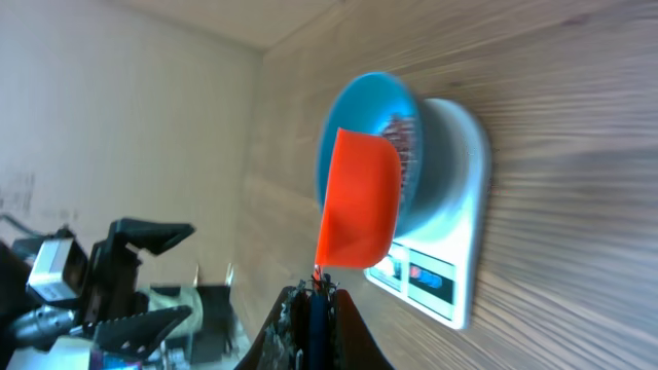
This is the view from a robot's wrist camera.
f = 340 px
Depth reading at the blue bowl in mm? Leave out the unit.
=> 353
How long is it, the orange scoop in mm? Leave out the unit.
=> 58
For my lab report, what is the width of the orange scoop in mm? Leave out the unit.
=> 31
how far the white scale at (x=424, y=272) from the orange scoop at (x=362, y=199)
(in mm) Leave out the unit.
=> 239
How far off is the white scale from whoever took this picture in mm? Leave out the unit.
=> 341
